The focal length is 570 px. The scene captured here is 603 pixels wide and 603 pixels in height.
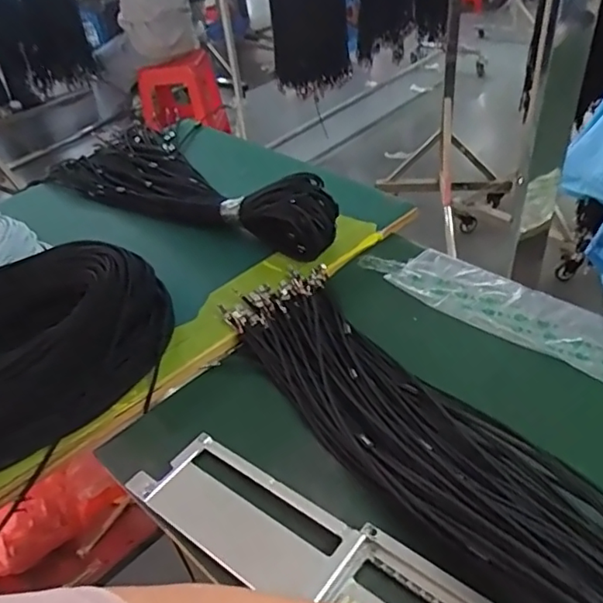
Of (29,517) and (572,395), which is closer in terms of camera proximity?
(572,395)

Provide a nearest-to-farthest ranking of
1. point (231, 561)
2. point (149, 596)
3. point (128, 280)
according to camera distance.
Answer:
point (149, 596) → point (231, 561) → point (128, 280)

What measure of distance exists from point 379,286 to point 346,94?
88.03 inches

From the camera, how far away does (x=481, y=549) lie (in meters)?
0.415

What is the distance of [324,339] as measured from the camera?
63.5cm

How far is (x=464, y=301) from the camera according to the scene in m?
0.697

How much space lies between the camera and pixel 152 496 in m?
0.538

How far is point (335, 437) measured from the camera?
1.782 ft

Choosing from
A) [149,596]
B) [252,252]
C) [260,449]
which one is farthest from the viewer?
[252,252]

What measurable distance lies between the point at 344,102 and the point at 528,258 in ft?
7.185

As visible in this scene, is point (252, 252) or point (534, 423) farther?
point (252, 252)

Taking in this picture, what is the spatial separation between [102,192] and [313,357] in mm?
554

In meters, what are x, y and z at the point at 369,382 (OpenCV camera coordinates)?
(0.072, 0.085, 0.601)

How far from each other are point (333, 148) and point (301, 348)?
90.88 inches

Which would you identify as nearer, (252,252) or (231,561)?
(231,561)

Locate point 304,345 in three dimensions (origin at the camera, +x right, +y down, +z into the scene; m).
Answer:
(0.004, 0.049, 0.642)

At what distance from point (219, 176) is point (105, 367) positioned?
57.1 centimetres

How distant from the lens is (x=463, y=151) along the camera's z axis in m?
2.211

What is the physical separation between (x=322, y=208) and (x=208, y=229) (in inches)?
7.60

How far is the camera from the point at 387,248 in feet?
2.711

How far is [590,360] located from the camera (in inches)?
23.82

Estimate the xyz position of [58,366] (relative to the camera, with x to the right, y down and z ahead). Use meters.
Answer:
(-0.264, 0.071, 0.625)

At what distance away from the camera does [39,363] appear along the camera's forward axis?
0.620 m
